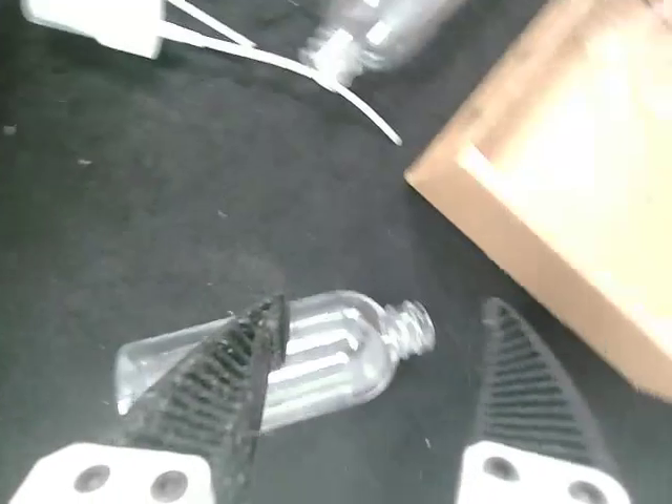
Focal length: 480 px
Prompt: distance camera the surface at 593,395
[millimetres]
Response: 216 millimetres

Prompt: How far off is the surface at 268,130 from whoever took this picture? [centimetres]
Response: 19.0 centimetres

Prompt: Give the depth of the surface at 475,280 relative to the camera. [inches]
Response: 8.1 inches

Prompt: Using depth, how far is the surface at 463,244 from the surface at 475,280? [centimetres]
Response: 1.7 centimetres

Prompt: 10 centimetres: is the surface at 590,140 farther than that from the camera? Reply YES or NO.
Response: YES

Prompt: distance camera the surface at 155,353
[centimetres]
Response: 17.6 centimetres

